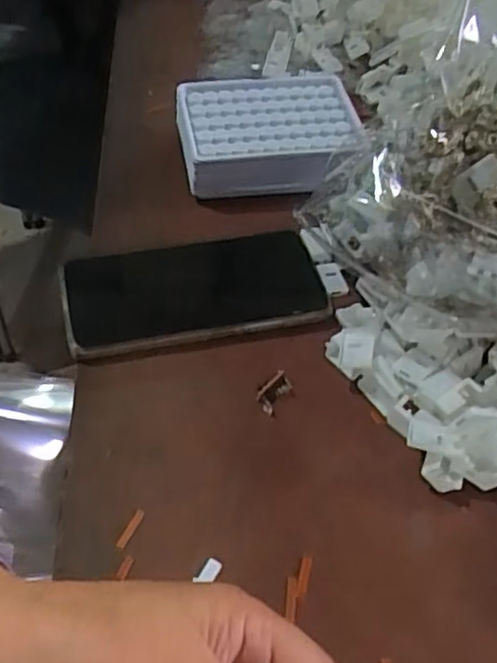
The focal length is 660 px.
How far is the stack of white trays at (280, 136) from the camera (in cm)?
51.3
